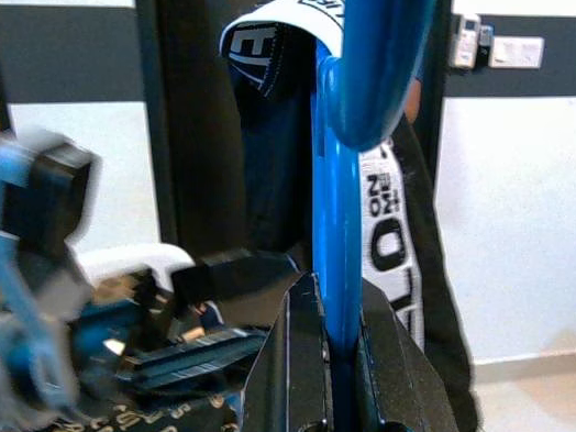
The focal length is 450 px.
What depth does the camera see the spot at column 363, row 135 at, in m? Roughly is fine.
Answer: Around 0.07 m.
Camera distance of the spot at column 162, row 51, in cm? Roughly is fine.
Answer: Around 98 cm.
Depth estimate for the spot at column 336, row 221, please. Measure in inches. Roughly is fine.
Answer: Around 3 in.
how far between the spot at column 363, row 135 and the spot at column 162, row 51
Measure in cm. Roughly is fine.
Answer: Around 102 cm.
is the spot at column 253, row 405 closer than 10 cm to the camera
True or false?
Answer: True.
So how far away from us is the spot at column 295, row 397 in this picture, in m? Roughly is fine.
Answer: Around 0.06 m.
